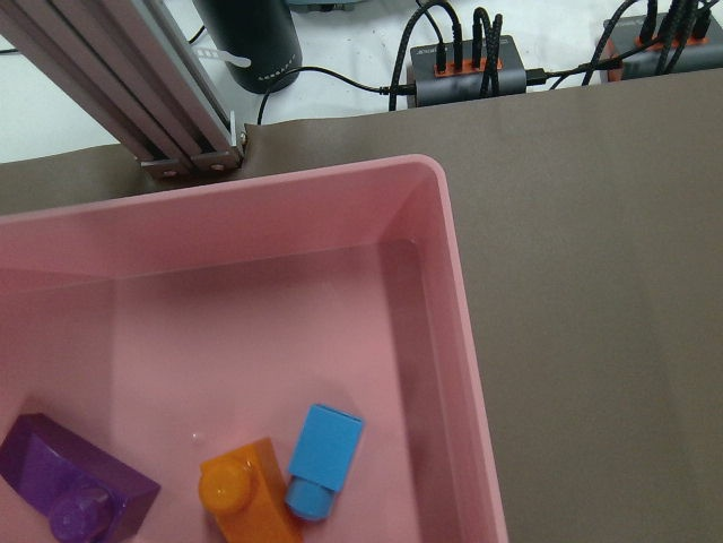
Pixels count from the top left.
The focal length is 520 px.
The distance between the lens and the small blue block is 0.285m.
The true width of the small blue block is 0.030m.
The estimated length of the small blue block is 0.059m.
